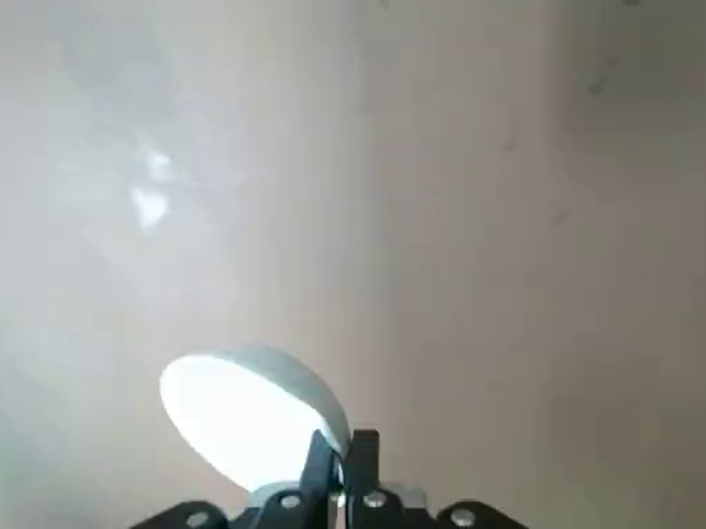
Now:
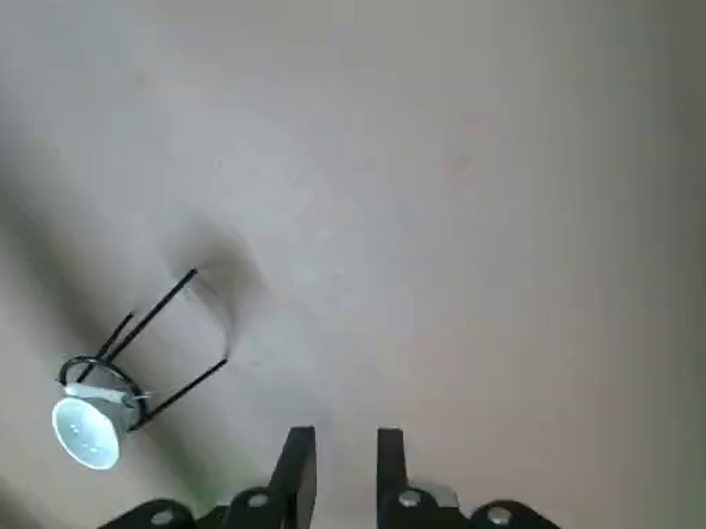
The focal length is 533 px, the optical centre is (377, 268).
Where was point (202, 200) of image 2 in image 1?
out of view
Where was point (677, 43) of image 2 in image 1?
[387, 132]
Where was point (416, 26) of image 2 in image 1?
[100, 45]
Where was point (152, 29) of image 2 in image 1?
out of view
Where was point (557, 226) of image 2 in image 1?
[267, 296]
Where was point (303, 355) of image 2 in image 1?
[0, 380]
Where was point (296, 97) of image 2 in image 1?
out of view
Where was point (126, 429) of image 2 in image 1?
out of view
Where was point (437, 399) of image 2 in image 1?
[152, 445]
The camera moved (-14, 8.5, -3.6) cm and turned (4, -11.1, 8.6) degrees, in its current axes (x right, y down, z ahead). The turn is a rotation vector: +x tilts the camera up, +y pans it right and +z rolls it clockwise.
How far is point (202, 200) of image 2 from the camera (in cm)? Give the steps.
In image 1: out of view, so can't triangulate
Depth by eye ≈ 47.9 cm
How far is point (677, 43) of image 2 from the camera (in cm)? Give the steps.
In image 1: (387, 132)
Lens distortion: small
With the camera's turn undone = (387, 132) rotated by (-4, 11.1, -8.6) degrees = (473, 161)
Parallax in x = 473 - 677 = -204 px
Pixels from centre = 473 - 377 = 96 px
Depth = (focal length * move right - pixels from centre * move ahead) / parallax = (533 * (-14) - 96 * (-3.6)) / (-204) = (-7462 - (-345.6)) / (-204) = -7116.4 / (-204) = 34.9 cm
